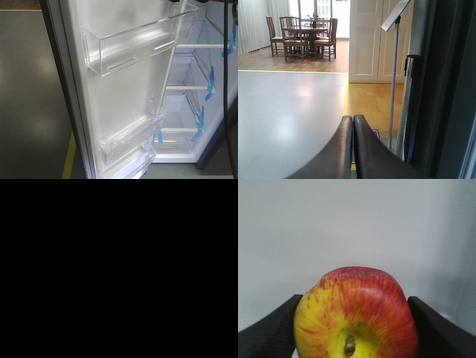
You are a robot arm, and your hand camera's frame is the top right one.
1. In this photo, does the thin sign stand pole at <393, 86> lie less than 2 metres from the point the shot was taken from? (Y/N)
Y
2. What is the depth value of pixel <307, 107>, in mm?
1996 millimetres
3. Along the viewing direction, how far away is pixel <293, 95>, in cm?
230.2 centimetres
